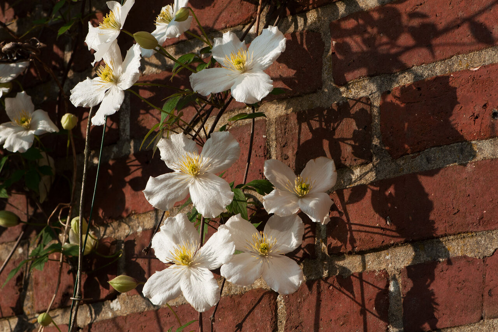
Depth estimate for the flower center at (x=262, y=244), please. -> About 0.71 m.
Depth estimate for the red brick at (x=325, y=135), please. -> About 0.76 m.
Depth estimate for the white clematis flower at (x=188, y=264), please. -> About 0.71 m.
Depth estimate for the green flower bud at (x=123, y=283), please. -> About 0.74 m.
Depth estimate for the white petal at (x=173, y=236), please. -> About 0.72 m.
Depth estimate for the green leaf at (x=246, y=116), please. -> About 0.75 m.
